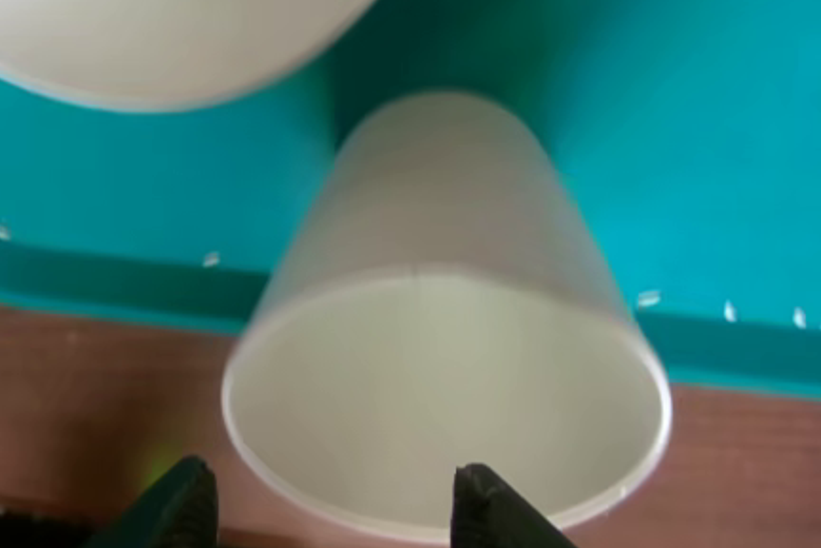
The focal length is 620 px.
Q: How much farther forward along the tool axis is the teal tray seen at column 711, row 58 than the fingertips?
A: Roughly 0.080 m ahead of the tips.
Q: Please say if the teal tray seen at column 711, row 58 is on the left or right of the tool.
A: Right, that's it.
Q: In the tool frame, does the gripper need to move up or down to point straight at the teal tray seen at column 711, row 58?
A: Move the gripper up.
